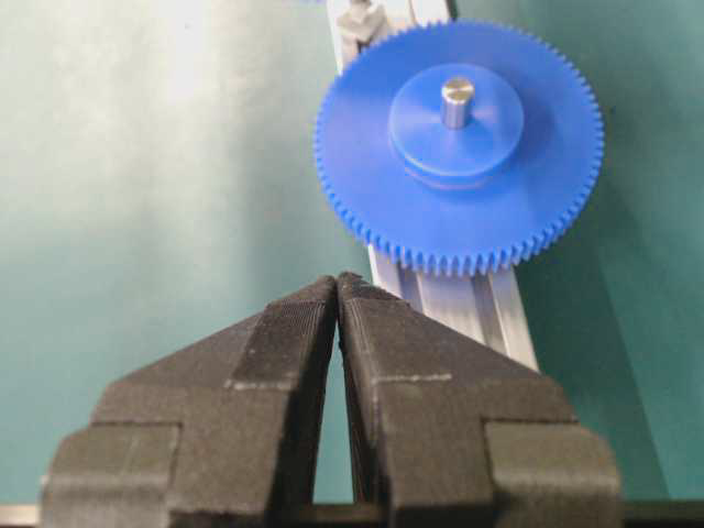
Q: The spot at pixel (636, 36) closer than 20 cm to the lens?
1) No
2) Yes
A: 1
Q: Is the spot at pixel (86, 395) less than 10 cm out from the lens?
1) No
2) Yes
A: 1
Q: Tell me how far into the scene the spot at pixel (492, 206) sits, measured from the camera.
1) 11.1 cm
2) 17.7 cm
3) 6.9 cm
4) 28.4 cm
A: 4
Q: What's the depth of the spot at pixel (228, 430) in this frame?
1) 7.5 cm
2) 13.7 cm
A: 1
